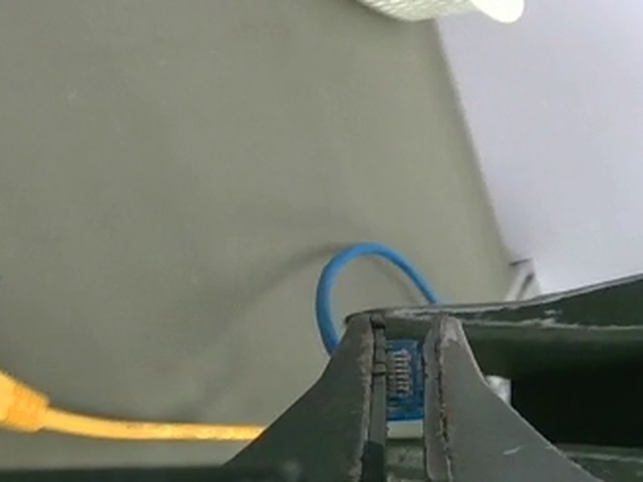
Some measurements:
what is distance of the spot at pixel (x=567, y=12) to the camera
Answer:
651 mm
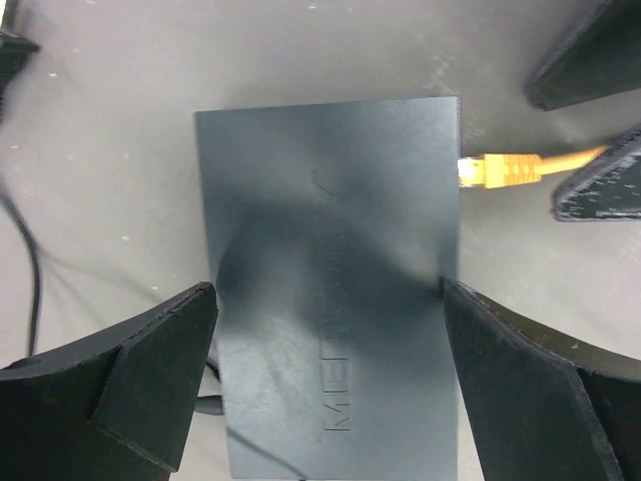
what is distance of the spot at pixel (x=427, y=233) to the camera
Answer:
148 mm
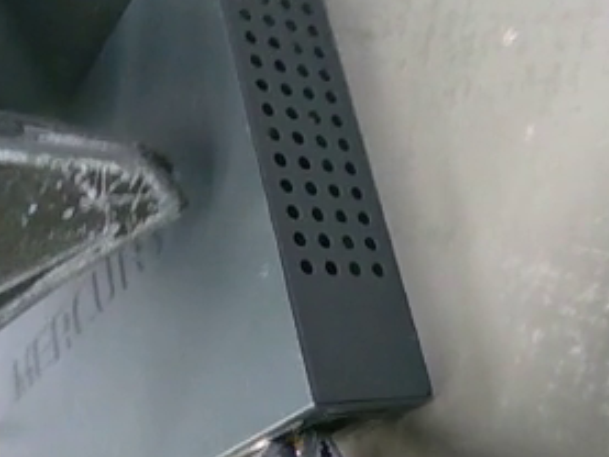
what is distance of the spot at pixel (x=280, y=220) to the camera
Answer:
143 mm
